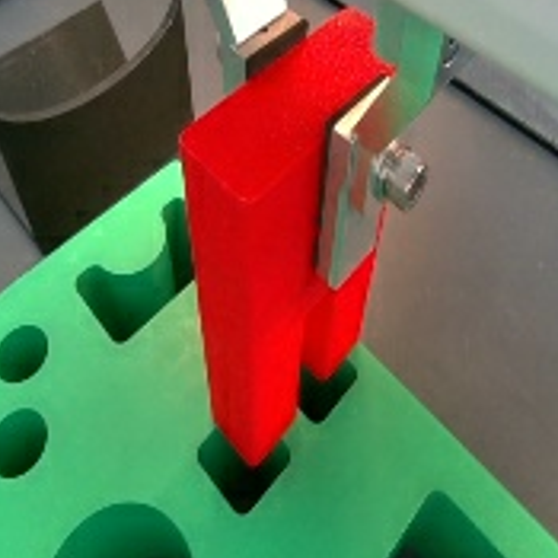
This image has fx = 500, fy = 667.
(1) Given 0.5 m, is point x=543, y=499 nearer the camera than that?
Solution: Yep
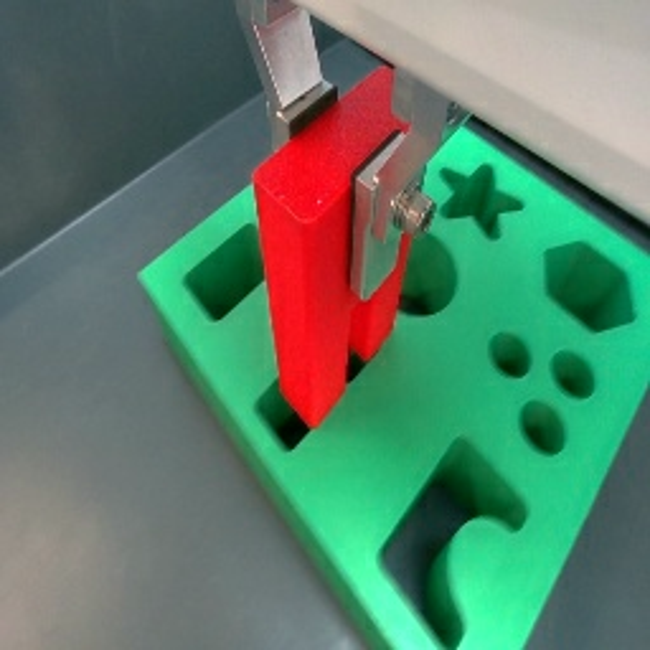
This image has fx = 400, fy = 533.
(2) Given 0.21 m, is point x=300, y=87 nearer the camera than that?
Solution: Yep
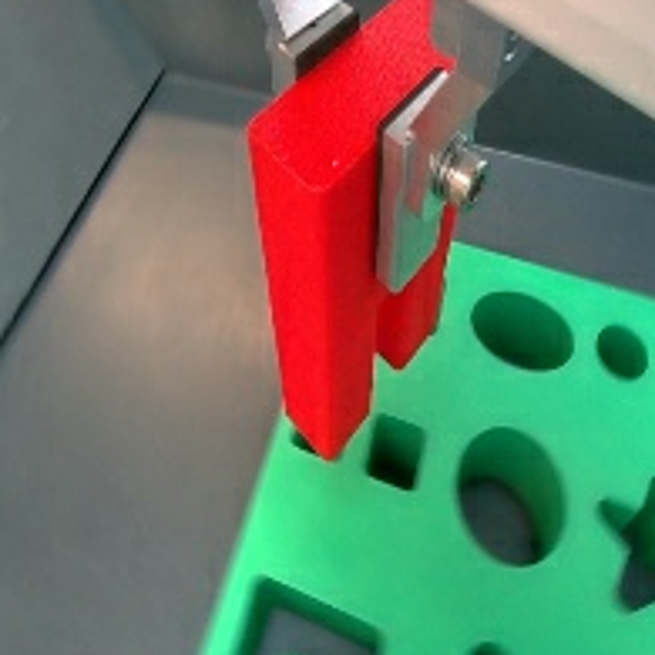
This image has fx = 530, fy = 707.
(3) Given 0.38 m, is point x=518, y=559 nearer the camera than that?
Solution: Yep
